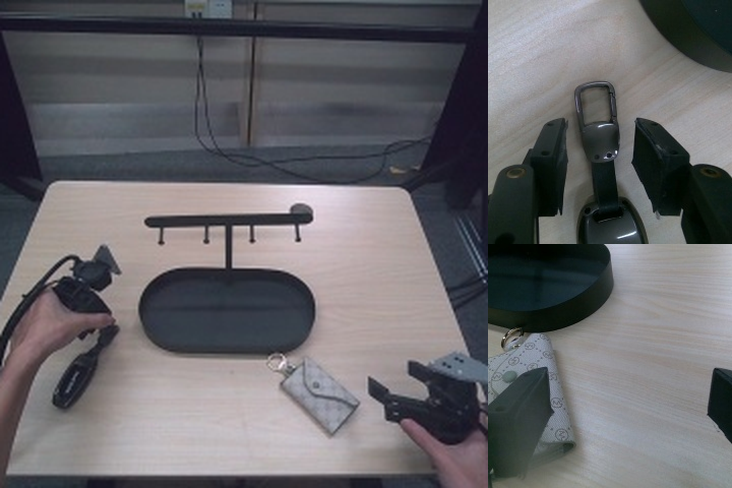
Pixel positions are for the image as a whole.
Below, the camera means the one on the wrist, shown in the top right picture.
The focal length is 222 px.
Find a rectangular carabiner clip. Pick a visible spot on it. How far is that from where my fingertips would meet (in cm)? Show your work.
Where the fingertips would meet: at (598, 136), depth ~ 11.4 cm
Rectangular carabiner clip: at (597, 102), depth ~ 12.0 cm
Ahead = object depth - fingertip depth = 12.0 - 11.4 = 0.6 cm
Right of the fingertips ~ 0.0 cm
Down from the fingertips ~ -1.8 cm
Total distance = sqrt(ahead**2 + right**2 + down**2) = sqrt(0.6**2 + 0.0**2 + (-1.8)**2) = 1.9 cm
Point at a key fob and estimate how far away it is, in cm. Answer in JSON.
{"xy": [603, 168], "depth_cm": 11.8}
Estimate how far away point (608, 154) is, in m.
0.118
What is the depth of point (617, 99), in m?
0.121
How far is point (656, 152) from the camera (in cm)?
7.6
